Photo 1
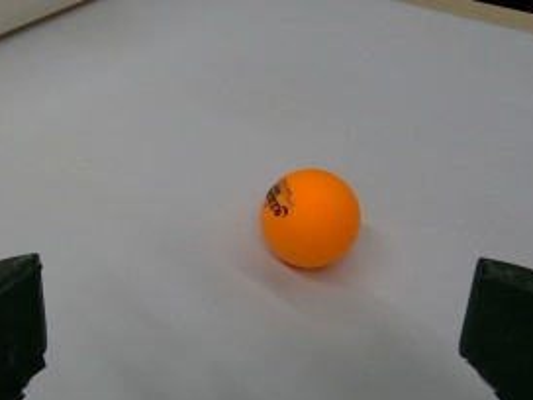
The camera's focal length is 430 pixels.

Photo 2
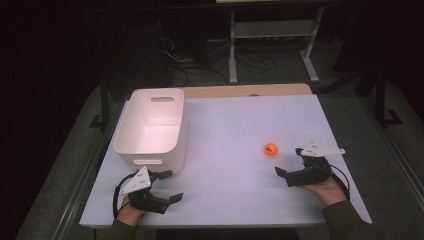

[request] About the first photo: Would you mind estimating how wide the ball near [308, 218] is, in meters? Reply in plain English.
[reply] Close to 0.038 meters.
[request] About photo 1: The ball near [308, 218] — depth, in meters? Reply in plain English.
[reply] About 0.157 meters from the camera.
